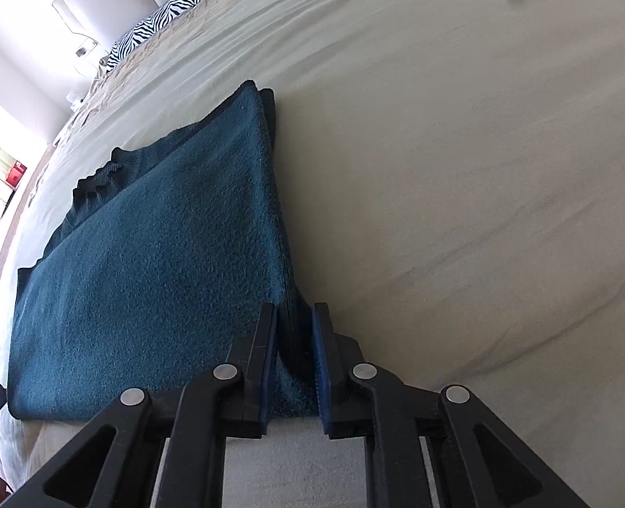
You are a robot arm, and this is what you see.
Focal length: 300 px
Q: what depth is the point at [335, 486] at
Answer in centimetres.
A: 9.9cm
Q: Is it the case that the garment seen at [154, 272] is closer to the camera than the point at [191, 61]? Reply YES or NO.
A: YES
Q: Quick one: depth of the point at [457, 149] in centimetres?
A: 13.7cm
